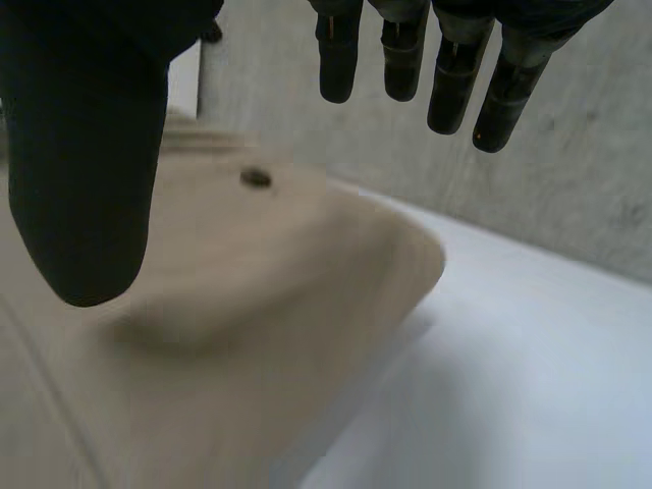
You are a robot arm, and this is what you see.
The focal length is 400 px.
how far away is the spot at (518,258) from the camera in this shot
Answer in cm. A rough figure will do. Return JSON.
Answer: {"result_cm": 46}
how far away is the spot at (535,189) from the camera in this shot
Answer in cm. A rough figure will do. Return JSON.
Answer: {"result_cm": 50}
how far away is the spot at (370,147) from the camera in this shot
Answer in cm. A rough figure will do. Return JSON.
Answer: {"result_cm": 63}
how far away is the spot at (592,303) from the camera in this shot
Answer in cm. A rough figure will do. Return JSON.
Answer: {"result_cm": 39}
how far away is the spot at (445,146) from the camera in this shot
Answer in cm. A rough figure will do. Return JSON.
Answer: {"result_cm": 56}
